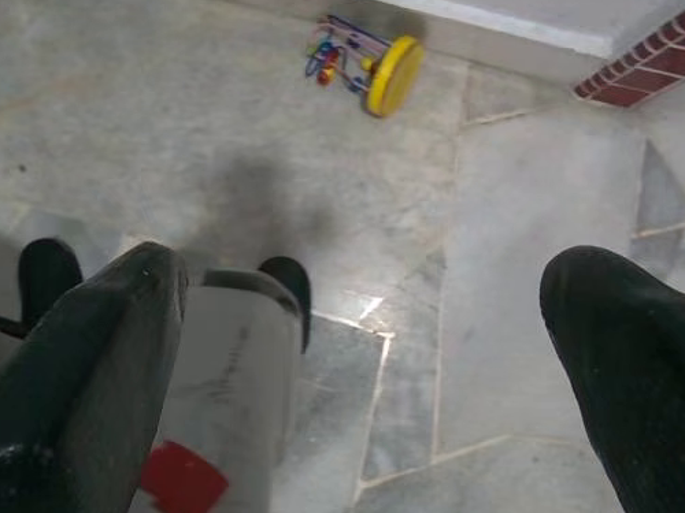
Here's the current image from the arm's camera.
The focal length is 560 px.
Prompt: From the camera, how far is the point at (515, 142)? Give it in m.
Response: 0.639 metres

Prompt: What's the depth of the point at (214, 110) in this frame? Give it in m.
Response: 0.628 metres

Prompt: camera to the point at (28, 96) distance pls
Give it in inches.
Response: 24.5 inches

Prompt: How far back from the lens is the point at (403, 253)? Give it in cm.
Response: 63.4 centimetres

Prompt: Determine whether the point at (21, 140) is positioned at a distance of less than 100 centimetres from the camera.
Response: Yes

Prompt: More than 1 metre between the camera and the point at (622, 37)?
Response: No

